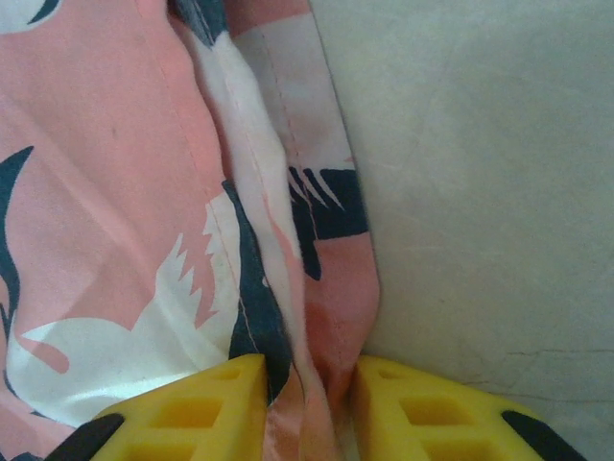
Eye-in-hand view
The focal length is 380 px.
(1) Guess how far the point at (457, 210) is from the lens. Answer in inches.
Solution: Maybe 2.7 inches.
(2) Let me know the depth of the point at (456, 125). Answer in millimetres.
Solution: 65 millimetres from the camera.
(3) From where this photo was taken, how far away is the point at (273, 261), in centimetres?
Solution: About 8.2 centimetres.
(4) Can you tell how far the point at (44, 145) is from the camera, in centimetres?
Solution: The depth is 10.3 centimetres.
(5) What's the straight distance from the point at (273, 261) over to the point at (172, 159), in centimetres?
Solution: roughly 3.5 centimetres
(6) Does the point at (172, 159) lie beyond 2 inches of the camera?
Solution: Yes
